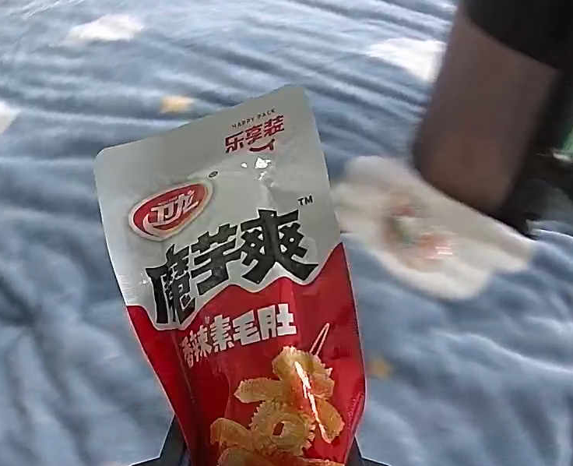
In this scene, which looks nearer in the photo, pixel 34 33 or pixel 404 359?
pixel 404 359

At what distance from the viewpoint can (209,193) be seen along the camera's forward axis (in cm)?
11.6

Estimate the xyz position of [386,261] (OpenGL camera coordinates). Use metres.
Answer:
(0.072, -0.019, -0.338)

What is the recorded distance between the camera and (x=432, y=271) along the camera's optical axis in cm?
33.5

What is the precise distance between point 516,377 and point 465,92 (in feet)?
0.685

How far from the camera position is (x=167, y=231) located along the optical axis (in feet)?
0.378

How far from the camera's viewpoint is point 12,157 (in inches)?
15.71

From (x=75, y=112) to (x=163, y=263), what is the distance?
1.328 feet

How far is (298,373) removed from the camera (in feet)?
0.301

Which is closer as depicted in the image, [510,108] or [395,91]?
[510,108]

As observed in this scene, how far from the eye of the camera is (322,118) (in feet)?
1.436

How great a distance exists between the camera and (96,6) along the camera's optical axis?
0.652 m

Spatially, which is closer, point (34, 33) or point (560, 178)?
point (560, 178)

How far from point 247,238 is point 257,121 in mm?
33

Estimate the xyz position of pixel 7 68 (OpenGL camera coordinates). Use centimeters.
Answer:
(-35.8, 23.0, -52.9)

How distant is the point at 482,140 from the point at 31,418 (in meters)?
0.376

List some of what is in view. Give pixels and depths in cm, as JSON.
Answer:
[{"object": "red konjac pouch", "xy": [246, 368], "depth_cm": 9.5}]

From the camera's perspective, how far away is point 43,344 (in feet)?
0.920
